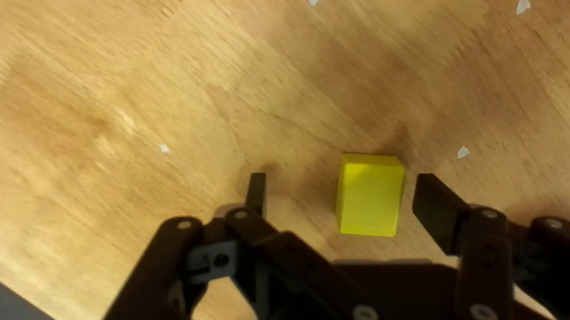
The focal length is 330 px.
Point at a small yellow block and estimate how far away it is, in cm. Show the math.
Pixel: (371, 196)
Opposite edges: (365, 235), (373, 154)
Span in the image = √((373 - 365)² + (235 - 154)²) = 81 px
Actual span ≈ 4.1 cm
Distance from the camera = focal length · actual span / span in the image = 330 · 4.1 / 81 = 16.7 cm
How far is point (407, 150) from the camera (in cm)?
17.1
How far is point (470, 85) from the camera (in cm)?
16.0
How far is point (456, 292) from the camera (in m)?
0.074
